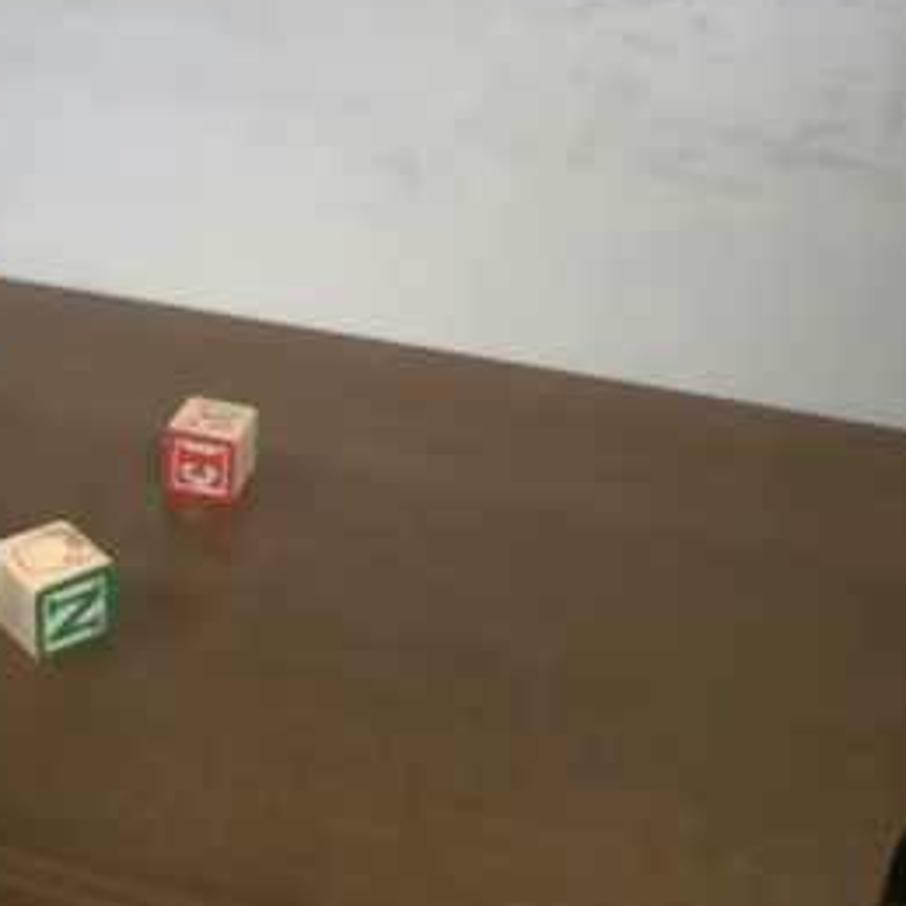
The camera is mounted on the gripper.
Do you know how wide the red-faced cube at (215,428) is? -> Around 1.4 inches
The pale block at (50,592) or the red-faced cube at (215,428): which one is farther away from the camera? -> The red-faced cube
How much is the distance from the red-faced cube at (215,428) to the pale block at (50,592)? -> Around 4.7 inches
